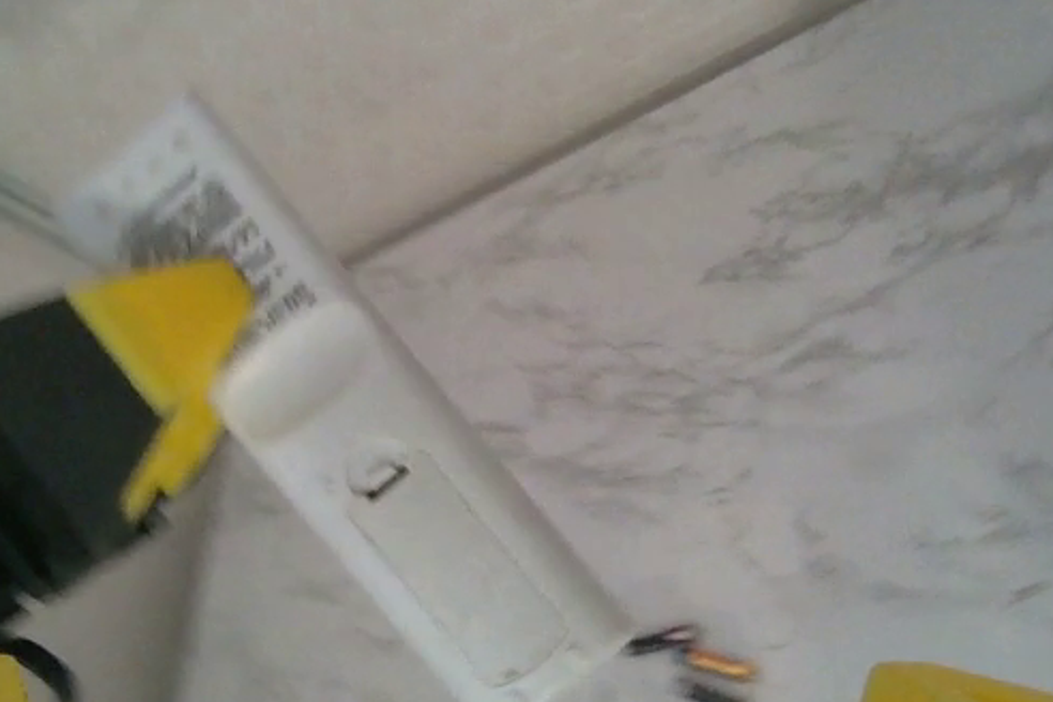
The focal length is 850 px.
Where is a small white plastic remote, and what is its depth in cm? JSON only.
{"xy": [332, 403], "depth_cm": 21.0}
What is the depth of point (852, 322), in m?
0.477
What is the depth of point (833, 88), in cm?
54.4
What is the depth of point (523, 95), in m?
0.674
